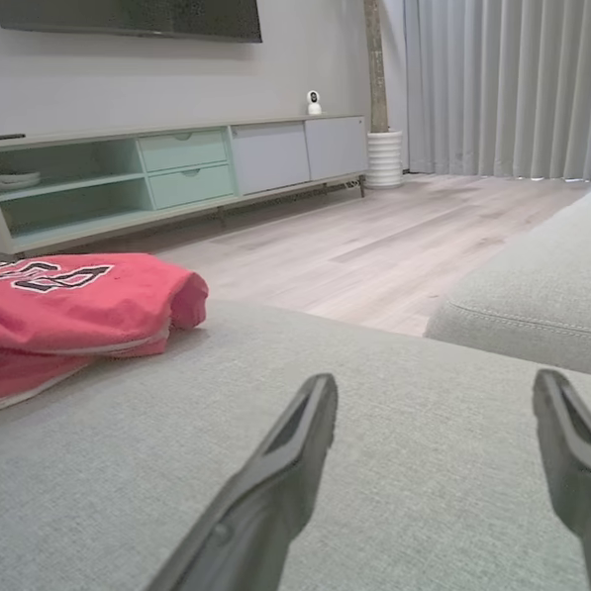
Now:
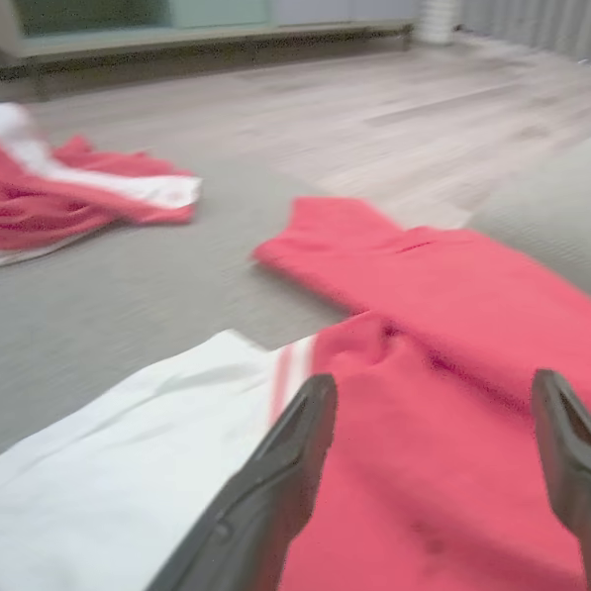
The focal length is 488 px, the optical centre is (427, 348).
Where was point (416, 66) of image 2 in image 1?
[373, 208]
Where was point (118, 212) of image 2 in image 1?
[98, 351]
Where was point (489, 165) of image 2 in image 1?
[453, 276]
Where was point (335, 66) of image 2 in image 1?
[300, 219]
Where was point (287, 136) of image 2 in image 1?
[263, 283]
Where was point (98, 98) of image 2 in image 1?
hidden
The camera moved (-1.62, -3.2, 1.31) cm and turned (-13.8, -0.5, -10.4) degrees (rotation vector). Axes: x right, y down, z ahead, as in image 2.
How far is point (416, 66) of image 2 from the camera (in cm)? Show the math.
Match in image 1: (373, 208)
Lens distortion: small
Without the rotation = (373, 208) rotated by (13.8, 0.5, 10.4) degrees = (412, 61)
Shift in y = 61 − 66 = -5 px, too small to triangulate
Depth ≈ 253.8 cm
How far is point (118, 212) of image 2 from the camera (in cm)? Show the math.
Match in image 1: (98, 351)
Lens distortion: small
Without the rotation = (98, 351) rotated by (13.8, 0.5, 10.4) degrees = (106, 170)
Shift in y = 170 − 212 = -42 px
Pixels from centre = 170 − 348 = -178 px
Depth = (focal length × move down − pixels from centre × move ahead) ÷ shift = (488 × (-3.2) − (-178) × 1.31) ÷ (-42) = (-1561.6 − (-233.18)) ÷ (-42) = -1328.42 ÷ (-42) = 31.6 cm
